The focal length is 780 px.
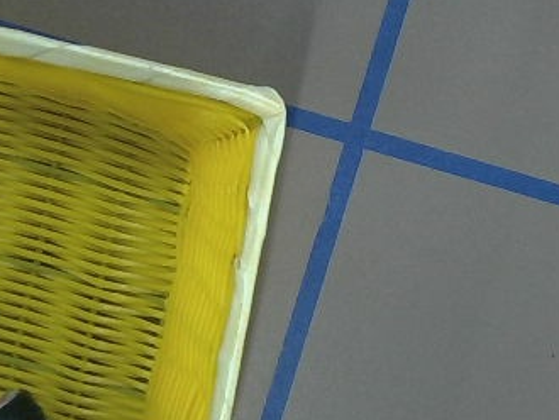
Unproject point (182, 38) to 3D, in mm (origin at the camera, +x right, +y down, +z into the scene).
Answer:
(-46, -81, 367)

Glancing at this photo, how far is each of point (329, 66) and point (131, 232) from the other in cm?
12.0

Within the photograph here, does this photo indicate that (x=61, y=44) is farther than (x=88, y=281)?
No

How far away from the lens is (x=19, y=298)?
1.241 ft

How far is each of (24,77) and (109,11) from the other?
5.5 cm

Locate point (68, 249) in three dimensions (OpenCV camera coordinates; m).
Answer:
(-0.096, 0.018, 0.374)

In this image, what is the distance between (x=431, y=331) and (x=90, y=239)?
168mm

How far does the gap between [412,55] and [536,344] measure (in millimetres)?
157

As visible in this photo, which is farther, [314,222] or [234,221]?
[314,222]

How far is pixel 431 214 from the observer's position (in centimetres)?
37.9

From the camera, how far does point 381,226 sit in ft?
1.246

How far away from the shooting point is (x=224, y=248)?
32.1 centimetres

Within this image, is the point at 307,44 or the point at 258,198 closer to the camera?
the point at 258,198

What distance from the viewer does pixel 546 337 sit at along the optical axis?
0.387 m

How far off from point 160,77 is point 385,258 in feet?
0.486

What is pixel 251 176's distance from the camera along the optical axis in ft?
0.997

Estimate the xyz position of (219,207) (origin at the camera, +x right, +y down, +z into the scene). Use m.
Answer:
(-0.024, -0.001, 0.326)

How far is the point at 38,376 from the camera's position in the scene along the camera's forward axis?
38.4 centimetres

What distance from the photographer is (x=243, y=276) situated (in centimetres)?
31.0

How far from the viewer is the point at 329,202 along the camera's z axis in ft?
1.242

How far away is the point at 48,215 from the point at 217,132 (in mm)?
99
